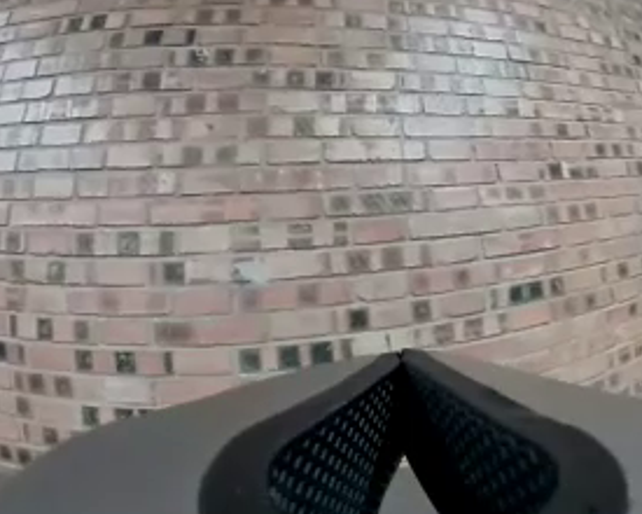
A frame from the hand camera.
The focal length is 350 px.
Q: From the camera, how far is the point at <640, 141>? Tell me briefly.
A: It's 810 mm away.
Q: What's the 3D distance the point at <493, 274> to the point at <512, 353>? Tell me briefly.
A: approx 200 mm
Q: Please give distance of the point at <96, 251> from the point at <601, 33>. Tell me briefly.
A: 1648 mm
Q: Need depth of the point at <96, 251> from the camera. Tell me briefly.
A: About 745 mm from the camera.
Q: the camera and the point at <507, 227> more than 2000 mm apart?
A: no
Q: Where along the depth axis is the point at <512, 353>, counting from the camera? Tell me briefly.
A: The point at <512, 353> sits about 772 mm away.
